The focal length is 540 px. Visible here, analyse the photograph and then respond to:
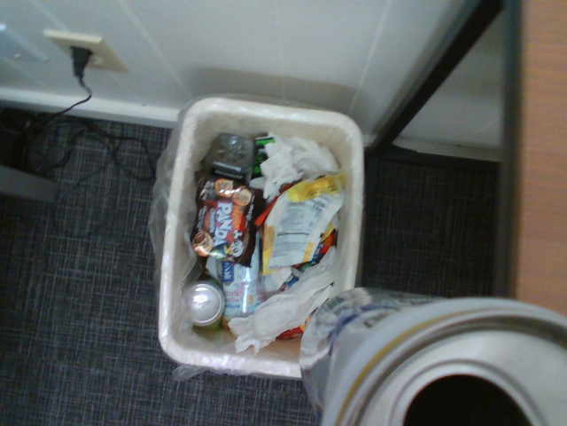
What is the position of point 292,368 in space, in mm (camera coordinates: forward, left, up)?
(604, -9, -180)

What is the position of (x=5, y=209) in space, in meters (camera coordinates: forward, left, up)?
(0.995, 0.512, -0.002)

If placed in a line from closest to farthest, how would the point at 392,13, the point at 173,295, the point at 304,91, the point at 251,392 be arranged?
the point at 392,13
the point at 173,295
the point at 304,91
the point at 251,392

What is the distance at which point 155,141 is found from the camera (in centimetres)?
100.3

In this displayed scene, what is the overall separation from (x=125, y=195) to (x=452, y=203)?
0.596 meters

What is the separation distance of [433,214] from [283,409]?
1.445 feet

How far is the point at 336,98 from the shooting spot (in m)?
0.736

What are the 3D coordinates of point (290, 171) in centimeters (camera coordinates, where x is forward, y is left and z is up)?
(66.3, -0.7, 4.5)

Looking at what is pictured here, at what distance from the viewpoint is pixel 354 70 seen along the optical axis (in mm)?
624

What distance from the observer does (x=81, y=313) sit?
976 mm

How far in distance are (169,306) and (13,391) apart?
55.3 centimetres

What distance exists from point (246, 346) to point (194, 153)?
234 millimetres

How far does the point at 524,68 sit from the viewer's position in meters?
0.278

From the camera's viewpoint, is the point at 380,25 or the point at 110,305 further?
the point at 110,305

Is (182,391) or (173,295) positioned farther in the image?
(182,391)

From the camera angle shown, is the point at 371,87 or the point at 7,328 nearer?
the point at 371,87

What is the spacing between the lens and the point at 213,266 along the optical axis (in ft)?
2.242

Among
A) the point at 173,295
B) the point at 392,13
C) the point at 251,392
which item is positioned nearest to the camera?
the point at 392,13

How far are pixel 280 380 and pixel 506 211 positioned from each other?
2.484 ft

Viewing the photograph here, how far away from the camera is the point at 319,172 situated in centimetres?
67.4

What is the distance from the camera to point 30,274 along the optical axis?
98.3 centimetres

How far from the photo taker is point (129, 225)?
989 mm

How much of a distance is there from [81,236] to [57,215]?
59mm
